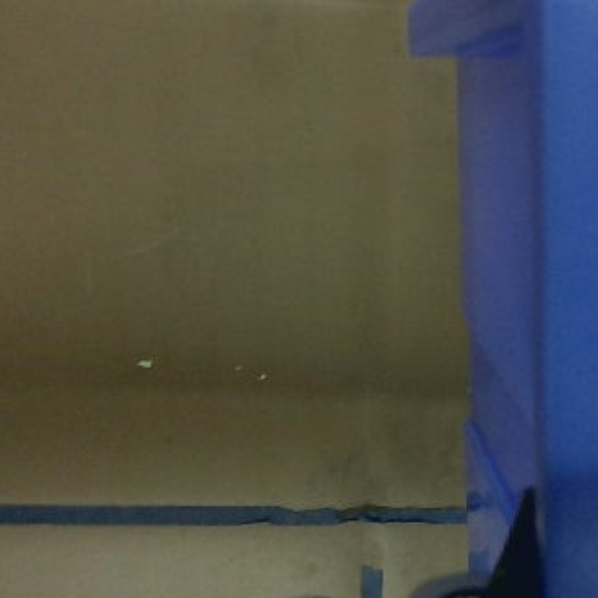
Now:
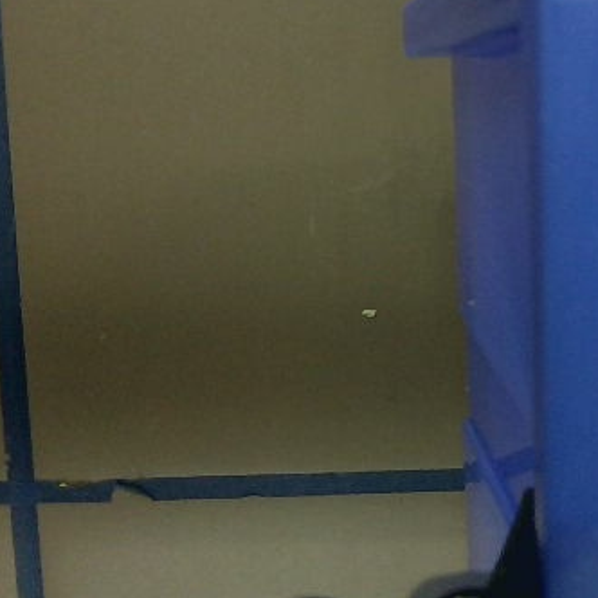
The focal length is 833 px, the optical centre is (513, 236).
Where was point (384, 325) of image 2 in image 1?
[161, 376]
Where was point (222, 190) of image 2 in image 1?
[2, 249]
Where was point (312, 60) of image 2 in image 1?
[86, 132]
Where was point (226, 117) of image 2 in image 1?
[3, 183]
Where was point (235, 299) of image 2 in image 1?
[17, 349]
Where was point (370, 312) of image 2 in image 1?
[147, 365]
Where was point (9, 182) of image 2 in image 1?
out of view
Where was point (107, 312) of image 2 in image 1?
out of view
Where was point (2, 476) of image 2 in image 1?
out of view
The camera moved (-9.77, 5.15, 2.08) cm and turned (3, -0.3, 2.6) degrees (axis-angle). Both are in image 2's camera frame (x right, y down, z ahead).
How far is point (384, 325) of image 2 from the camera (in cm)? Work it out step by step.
Match in image 1: (161, 376)
Lens distortion: small
With the camera's turn undone = (161, 376) rotated by (-3, 0.3, -2.6) degrees = (170, 437)
Parallax in x = 170 - 384 = -214 px
Pixels from centre = 170 - 513 = -343 px
Depth = (focal length * move right - pixels from centre * move ahead) / parallax = (833 * (-9.77) - (-343) * 2.08) / (-214) = (-8138.41 - (-713.44)) / (-214) = -7424.97 / (-214) = 34.7 cm
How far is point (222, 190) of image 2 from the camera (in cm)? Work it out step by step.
Match in image 1: (2, 249)
Lens distortion: small
With the camera's turn undone = (2, 249) rotated by (-3, 0.3, -2.6) degrees = (9, 316)
Parallax in x = 9 - 222 = -213 px
Pixels from centre = 9 - 513 = -504 px
Depth = (focal length * move right - pixels from centre * move ahead) / parallax = (833 * (-9.77) - (-504) * 2.08) / (-213) = (-8138.41 - (-1048.32)) / (-213) = -7090.09 / (-213) = 33.3 cm
